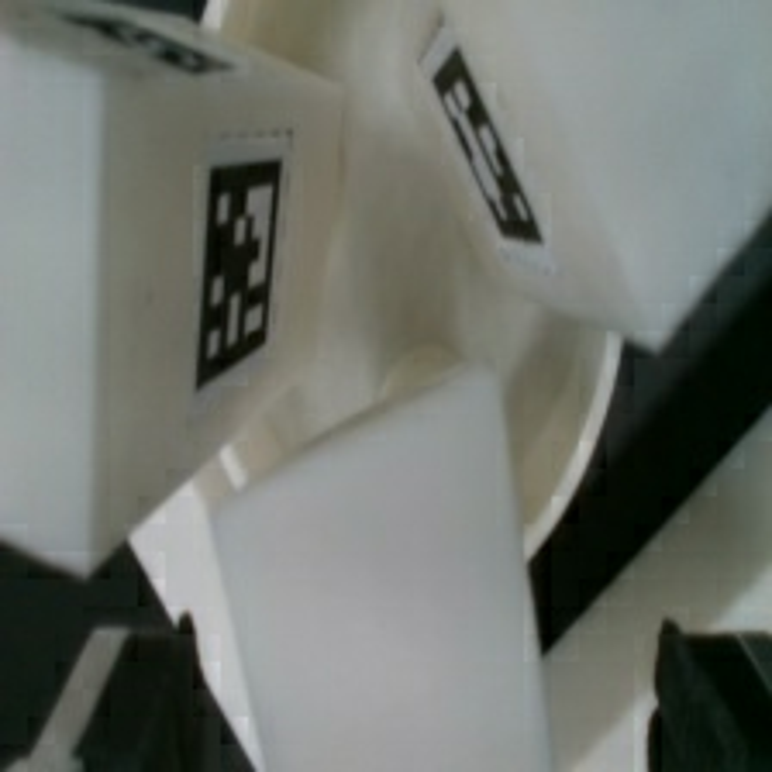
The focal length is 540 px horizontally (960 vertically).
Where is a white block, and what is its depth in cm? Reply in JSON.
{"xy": [380, 594], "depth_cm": 6.3}
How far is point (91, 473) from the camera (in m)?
0.066
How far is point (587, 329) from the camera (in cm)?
12.7
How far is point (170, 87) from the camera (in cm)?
6.7
